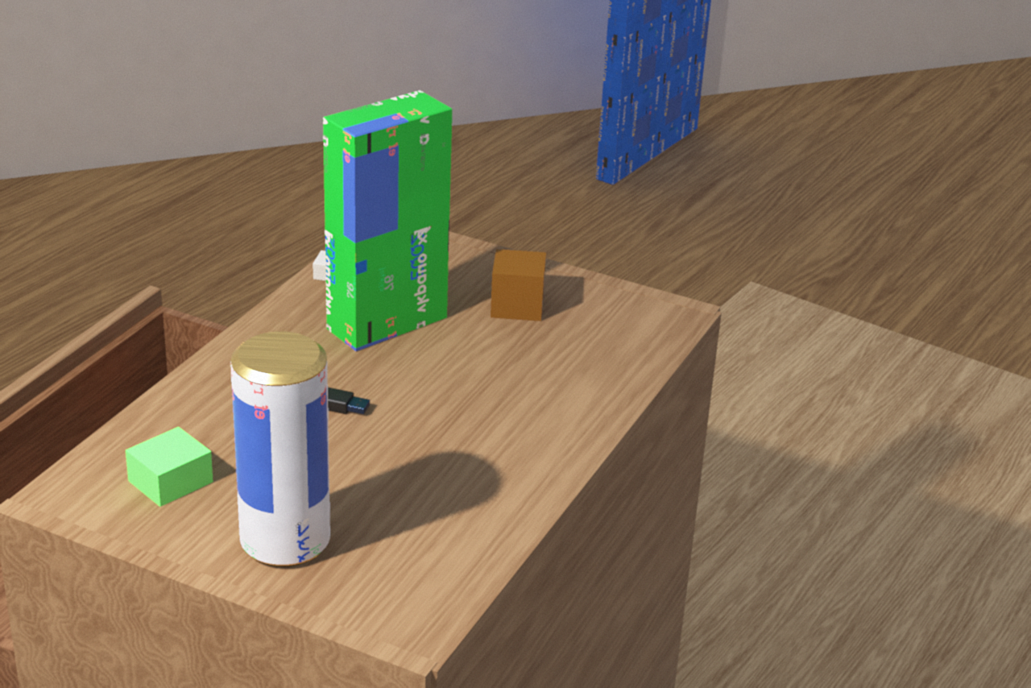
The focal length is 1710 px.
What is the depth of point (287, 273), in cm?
385.2
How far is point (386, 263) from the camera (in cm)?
118.2
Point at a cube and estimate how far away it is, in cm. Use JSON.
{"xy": [518, 284], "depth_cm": 123.3}
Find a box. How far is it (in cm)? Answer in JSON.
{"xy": [387, 217], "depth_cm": 116.4}
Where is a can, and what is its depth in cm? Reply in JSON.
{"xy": [282, 447], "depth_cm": 95.0}
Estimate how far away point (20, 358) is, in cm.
350.9
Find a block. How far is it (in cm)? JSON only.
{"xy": [169, 466], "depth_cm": 103.8}
